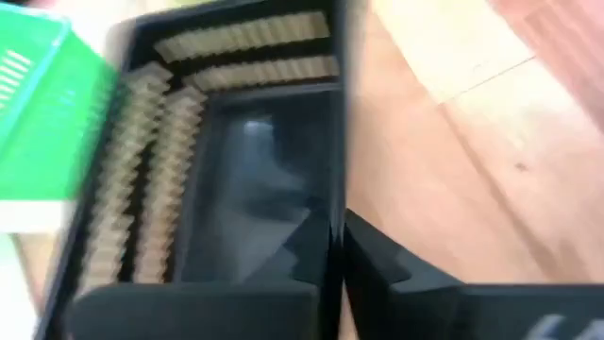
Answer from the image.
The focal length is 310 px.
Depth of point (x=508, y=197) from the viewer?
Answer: Point (x=508, y=197) sits about 11.9cm away.
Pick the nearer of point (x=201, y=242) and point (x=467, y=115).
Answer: Closer: point (x=467, y=115)
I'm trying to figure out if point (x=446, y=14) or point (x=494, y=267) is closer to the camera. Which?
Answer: Pretty sure it's point (x=494, y=267).
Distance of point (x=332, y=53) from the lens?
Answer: 14.3cm or so.
